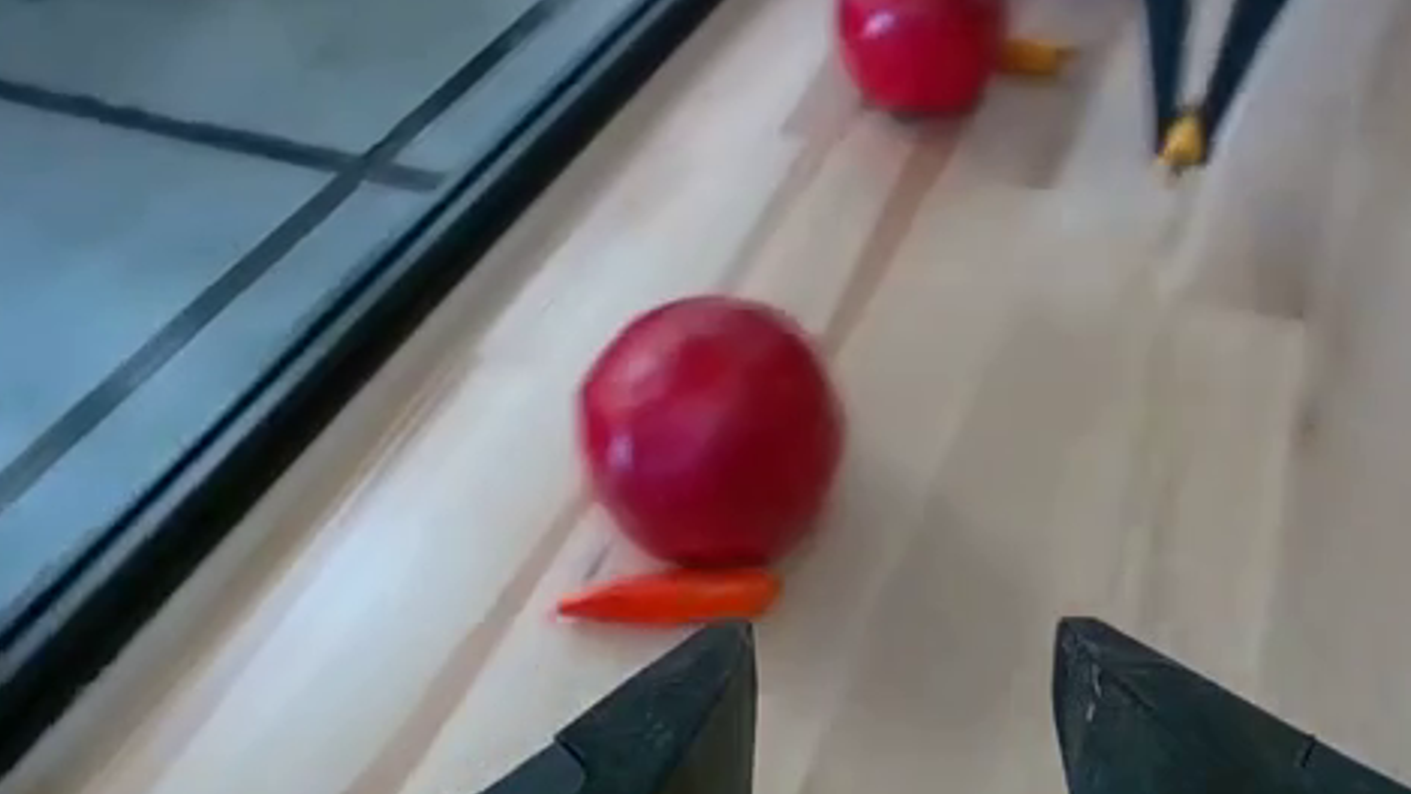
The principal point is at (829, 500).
Determine the vector, in cm, from the camera's origin to the thin orange carrot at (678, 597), with components along x forward, y right, z down.
Answer:
(24.5, -3.7, 2.5)
